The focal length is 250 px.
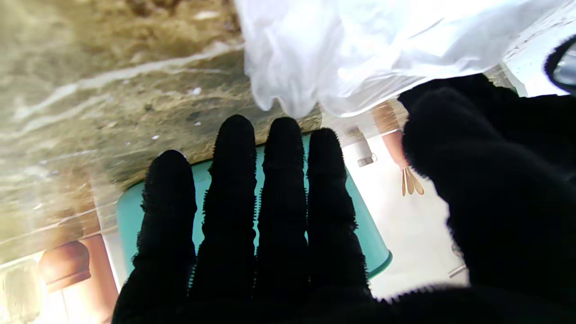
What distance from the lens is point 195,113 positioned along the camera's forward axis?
0.136m

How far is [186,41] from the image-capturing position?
84 mm

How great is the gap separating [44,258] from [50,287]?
0.053 meters

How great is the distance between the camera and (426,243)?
62.5 centimetres

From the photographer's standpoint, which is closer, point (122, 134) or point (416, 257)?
point (122, 134)

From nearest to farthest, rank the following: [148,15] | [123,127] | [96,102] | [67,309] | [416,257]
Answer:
1. [148,15]
2. [96,102]
3. [123,127]
4. [67,309]
5. [416,257]

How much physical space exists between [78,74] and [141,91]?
0.023m

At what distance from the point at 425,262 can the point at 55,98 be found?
0.741 meters

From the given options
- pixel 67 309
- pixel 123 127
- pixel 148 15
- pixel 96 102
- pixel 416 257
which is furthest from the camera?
pixel 416 257

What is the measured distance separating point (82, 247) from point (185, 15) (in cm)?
54.2

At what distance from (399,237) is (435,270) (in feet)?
0.395

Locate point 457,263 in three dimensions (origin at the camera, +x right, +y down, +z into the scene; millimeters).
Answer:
(459, 263, 628)

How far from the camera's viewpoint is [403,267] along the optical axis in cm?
59.5

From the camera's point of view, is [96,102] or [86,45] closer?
[86,45]

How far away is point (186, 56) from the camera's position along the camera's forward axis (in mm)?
90

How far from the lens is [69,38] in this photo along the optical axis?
67 mm

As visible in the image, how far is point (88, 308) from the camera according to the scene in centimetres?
43.3

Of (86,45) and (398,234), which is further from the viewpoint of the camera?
(398,234)

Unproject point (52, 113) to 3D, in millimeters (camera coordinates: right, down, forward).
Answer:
(-87, -18, 93)

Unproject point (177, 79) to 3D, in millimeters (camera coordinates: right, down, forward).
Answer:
(-43, -34, 102)

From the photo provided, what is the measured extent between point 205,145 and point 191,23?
4.72 inches

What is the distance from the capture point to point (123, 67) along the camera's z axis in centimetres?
8.4

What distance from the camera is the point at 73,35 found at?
6.7 cm
